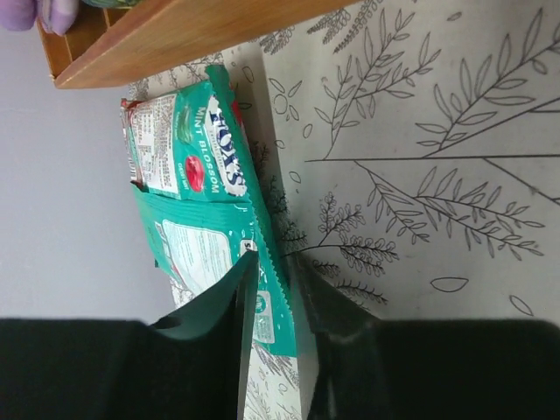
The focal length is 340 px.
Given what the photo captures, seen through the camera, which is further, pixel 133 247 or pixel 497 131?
pixel 133 247

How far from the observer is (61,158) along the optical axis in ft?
0.946

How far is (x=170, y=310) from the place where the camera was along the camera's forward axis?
0.270ft

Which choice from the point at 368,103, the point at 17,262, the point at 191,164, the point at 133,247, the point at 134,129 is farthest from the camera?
the point at 133,247

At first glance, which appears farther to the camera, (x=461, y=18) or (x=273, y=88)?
(x=273, y=88)

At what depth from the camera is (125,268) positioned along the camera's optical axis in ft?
1.117

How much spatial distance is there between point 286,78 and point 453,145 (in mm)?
68

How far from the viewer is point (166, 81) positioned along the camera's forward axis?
213mm

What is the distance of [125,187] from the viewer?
324mm

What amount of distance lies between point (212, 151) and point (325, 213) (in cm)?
5.8

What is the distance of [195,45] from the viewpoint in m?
0.135

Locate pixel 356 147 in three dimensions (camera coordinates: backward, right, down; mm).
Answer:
(-110, 24, -22)

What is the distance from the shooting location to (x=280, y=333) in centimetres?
16.3

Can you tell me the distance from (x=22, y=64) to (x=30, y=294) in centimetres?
19.1

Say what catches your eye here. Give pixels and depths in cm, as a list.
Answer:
- wooden tray [175, 35]: 11.3 cm

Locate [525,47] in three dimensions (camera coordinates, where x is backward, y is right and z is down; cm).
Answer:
(-6.9, 5.0, -3.5)

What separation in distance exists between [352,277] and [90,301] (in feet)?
0.976

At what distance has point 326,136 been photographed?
0.119 m
